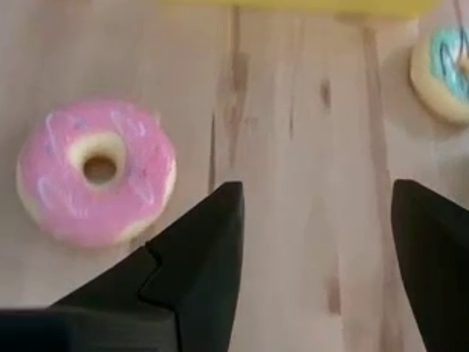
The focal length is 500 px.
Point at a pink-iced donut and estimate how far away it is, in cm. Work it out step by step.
Position in the image: (95, 167)
Edges: (17, 173), (174, 173)
Apparent size = 174 − 17 = 157 px
True size ≈ 8.0 cm
Distance from the camera = focal length × true size ÷ apparent size = 500 × 8.0 ÷ 157 = 25.5 cm
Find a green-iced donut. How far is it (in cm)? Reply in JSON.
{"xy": [456, 65], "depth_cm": 39.2}
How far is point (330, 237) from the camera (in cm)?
32.5
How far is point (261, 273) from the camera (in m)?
0.300
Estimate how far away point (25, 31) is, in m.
0.309
